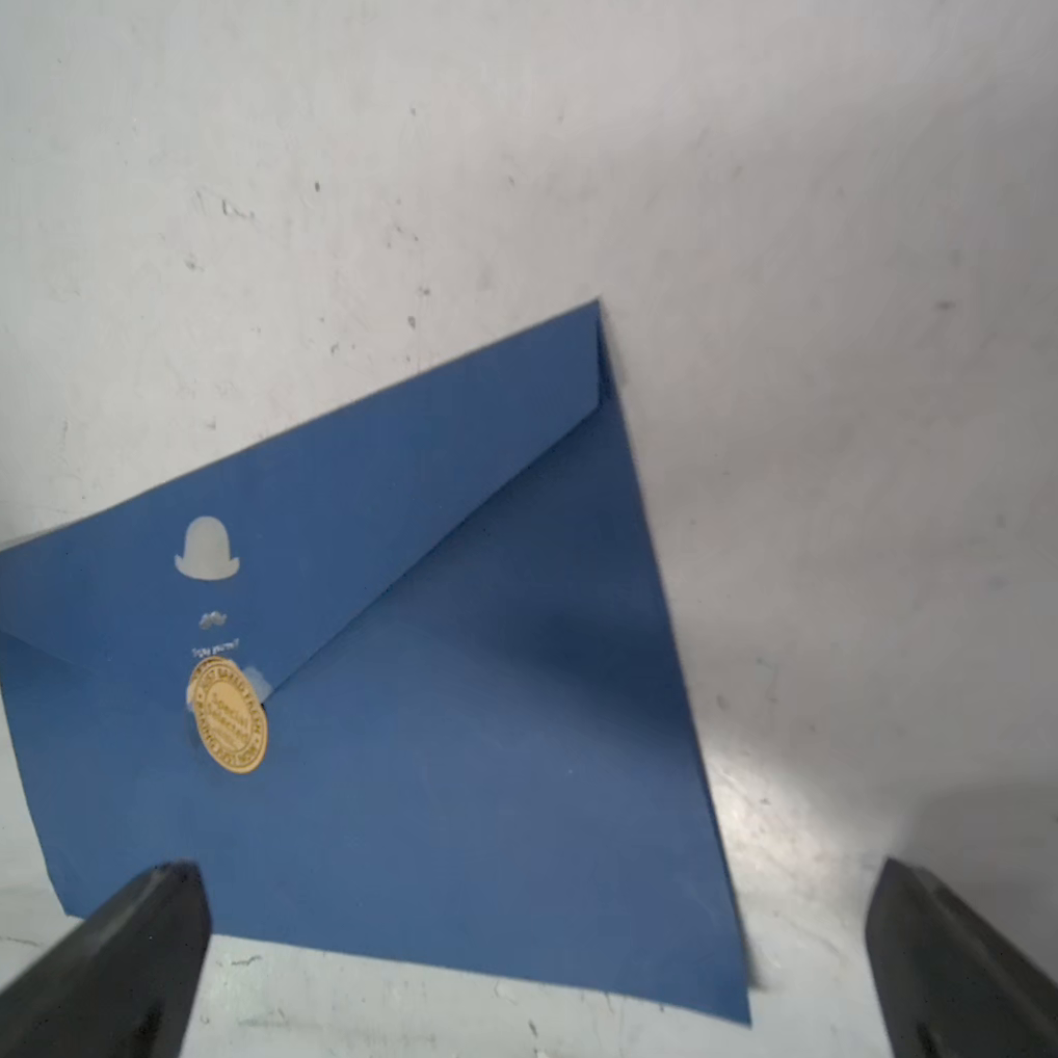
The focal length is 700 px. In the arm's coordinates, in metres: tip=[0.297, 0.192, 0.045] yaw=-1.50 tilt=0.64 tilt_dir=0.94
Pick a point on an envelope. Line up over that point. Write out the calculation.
Envelope: at (339, 669)
Spot straight below the gripper: (625, 821)
Offset right in the image ≈ -0.066 m
Offset up in the image ≈ 0.015 m
Image right, in the arm's axes = (cos(yaw), sin(yaw)) = (cos(-1.50), sin(-1.50)) = (0.071, -0.997)
Image up, in the arm's axes = (-sin(yaw), cos(yaw)) = (0.997, 0.071)
Move = offset right * image right + offset up * image up = -0.066 * (0.071, -0.997) + 0.015 * (0.997, 0.071) = (0.010, 0.067) m
Goal = tip + move = (0.297, 0.192) + (0.010, 0.067) = (0.307, 0.259) m
Distance to move = sqrt(0.010^2 + 0.067^2) = 0.068 m
Lined up to begin with (within 0.02 m)? 0.068 >= 0.02, so no
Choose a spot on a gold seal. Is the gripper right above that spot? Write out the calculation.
Gold seal: at (228, 708)
Spot straight below the gripper: (625, 821)
Offset right in the image ≈ -0.104 m
Offset up in the image ≈ -0.001 m
Image right, in the arm's axes = (cos(yaw), sin(yaw)) = (cos(-1.50), sin(-1.50)) = (0.071, -0.997)
Image up, in the arm's axes = (-sin(yaw), cos(yaw)) = (0.997, 0.071)
Move = offset right * image right + offset up * image up = -0.104 * (0.071, -0.997) + (-0.001) * (0.997, 0.071) = (-0.008, 0.104) m
Goal = tip + move = (0.297, 0.192) + (-0.008, 0.104) = (0.289, 0.296) m
Distance to move = sqrt((-0.008)^2 + 0.104^2) = 0.104 m
Lined up (within 0.02 m)? 0.104 >= 0.02, so no
